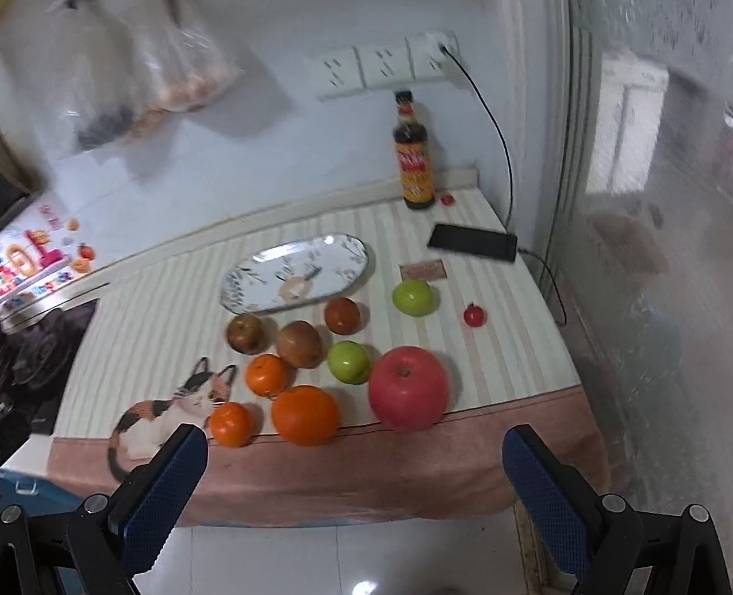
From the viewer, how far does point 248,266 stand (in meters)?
0.665

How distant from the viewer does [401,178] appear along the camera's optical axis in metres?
0.672

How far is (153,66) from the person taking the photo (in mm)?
384

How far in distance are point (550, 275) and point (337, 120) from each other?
520 mm

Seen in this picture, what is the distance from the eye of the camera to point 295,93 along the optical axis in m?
0.559

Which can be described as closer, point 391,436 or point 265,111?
point 391,436

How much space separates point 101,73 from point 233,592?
4.823 feet

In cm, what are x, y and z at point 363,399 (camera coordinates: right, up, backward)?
(-0.4, -13.5, -46.4)

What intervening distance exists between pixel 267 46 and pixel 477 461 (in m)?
0.698

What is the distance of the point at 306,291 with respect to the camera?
0.602 m

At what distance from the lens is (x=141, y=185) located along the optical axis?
2.095 ft

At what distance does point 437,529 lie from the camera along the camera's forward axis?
934 mm

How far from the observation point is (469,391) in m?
0.443

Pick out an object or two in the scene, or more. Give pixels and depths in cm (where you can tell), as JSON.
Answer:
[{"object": "big red apple", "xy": [406, 387], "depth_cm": 39.0}, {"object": "plugged-in phone", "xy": [472, 243], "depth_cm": 60.8}, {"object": "oval patterned plate", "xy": [296, 274], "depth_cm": 63.5}, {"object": "glass door", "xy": [702, 221]}, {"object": "sauce bottle", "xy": [415, 165], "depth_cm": 62.6}, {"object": "tiny red fruit", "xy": [474, 315], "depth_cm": 49.6}]

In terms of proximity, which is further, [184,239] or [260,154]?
[184,239]

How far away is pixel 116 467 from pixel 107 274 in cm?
56.4

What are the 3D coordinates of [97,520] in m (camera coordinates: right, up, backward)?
(-0.061, -0.049, -0.051)

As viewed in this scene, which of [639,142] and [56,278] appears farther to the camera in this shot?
[56,278]
